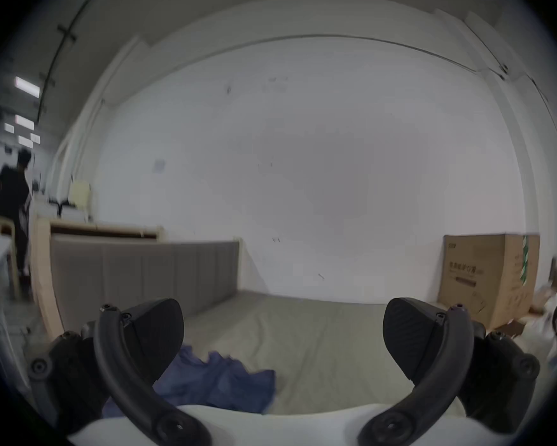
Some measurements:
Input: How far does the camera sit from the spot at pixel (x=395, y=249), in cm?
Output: approx. 105.5 cm
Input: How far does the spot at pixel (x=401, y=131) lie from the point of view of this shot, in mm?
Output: approx. 1078 mm
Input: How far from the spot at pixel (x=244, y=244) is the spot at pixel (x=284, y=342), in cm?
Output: approx. 81.1 cm
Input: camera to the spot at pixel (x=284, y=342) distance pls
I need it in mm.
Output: approx. 632 mm
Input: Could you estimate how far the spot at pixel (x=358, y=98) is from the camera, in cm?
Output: approx. 118.0 cm
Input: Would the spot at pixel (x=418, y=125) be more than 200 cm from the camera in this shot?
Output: nope
